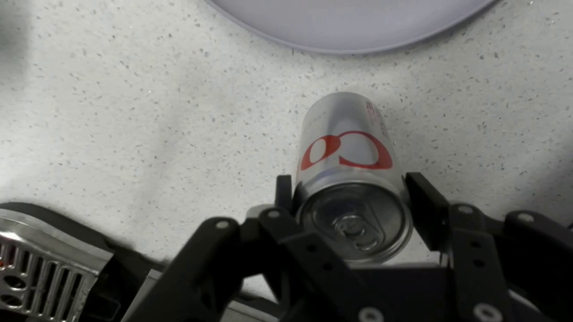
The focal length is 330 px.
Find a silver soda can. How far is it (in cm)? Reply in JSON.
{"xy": [351, 191], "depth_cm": 14.3}
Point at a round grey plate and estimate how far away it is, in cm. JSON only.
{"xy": [321, 26], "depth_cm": 20.8}
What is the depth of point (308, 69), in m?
0.233
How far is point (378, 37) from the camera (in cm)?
20.8
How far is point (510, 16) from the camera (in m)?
0.212
